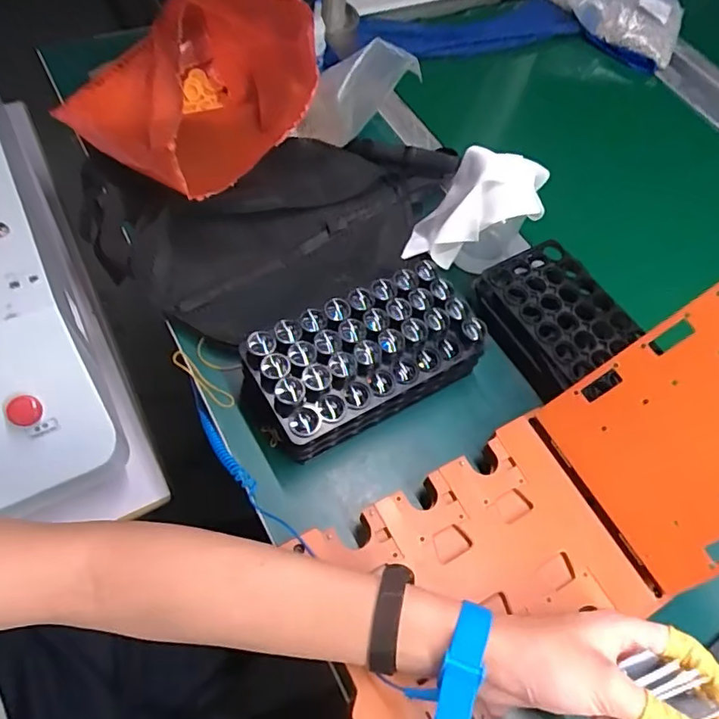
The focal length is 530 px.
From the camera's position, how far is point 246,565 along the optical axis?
326 millimetres

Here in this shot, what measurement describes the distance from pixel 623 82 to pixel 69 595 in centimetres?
97.4

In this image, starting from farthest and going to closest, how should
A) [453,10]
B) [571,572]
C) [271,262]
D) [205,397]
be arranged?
[453,10]
[271,262]
[205,397]
[571,572]

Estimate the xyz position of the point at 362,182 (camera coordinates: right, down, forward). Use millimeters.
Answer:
(4, -190, 576)

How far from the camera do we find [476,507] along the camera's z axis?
0.416m

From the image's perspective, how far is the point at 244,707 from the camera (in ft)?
2.085

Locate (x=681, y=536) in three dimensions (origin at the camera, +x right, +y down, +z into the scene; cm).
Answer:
(23.0, 12.7, 38.2)

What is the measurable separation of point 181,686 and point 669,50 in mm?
1064

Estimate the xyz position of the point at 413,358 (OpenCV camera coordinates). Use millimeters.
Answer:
(46, -1, 455)

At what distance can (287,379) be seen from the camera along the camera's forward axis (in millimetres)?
412

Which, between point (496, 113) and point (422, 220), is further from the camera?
point (496, 113)

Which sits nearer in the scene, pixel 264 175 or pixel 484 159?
pixel 484 159

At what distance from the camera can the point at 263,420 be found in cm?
46.0

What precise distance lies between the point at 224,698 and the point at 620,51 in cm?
104.2

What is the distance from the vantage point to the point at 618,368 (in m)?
0.412

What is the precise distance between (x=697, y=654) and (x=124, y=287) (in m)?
1.099

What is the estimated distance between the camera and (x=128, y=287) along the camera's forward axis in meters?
1.110

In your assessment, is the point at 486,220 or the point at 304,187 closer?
the point at 486,220

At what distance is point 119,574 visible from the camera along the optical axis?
32.0cm

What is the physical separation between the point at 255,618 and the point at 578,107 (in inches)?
35.27

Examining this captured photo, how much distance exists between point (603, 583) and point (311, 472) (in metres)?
0.240

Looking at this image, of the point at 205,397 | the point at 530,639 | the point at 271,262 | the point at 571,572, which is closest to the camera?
the point at 530,639

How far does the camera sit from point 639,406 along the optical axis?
0.404 meters
